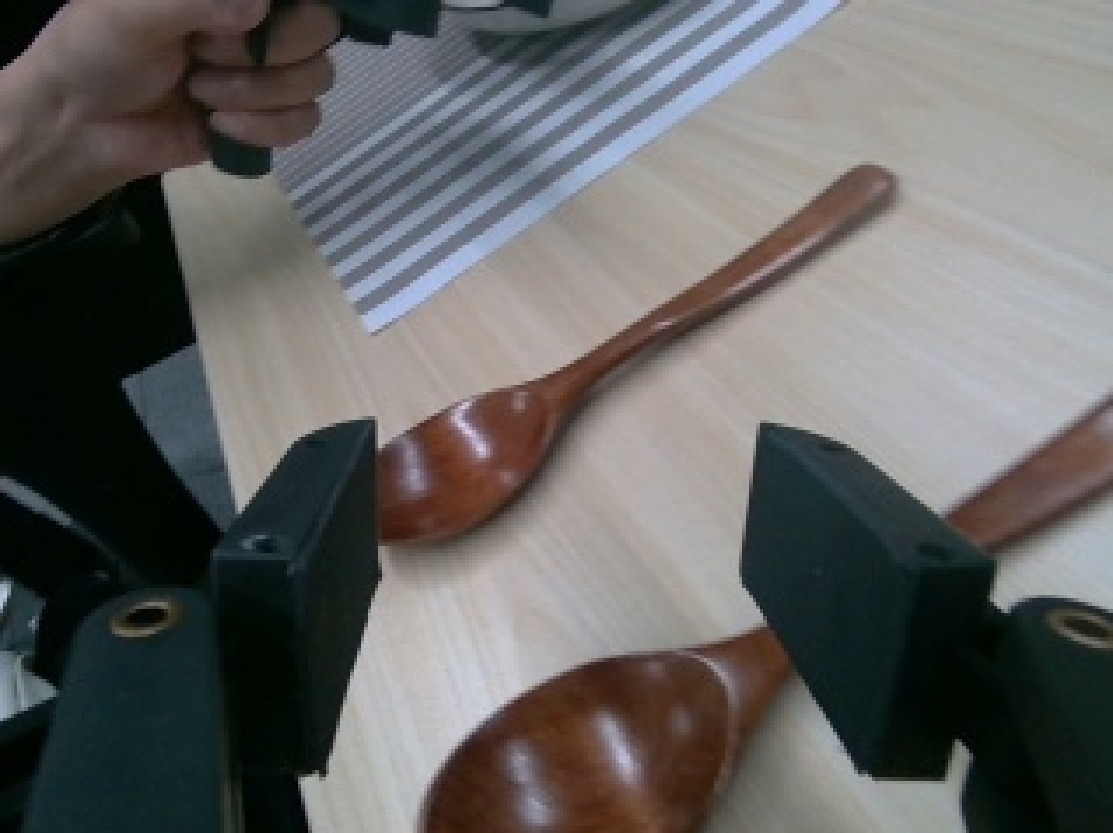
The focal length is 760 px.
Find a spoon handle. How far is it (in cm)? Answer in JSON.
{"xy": [862, 187], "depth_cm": 21.7}
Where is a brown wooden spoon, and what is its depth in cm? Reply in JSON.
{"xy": [600, 761], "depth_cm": 15.1}
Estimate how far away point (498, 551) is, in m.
0.204
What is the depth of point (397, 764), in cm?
17.9
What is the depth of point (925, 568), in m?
0.068
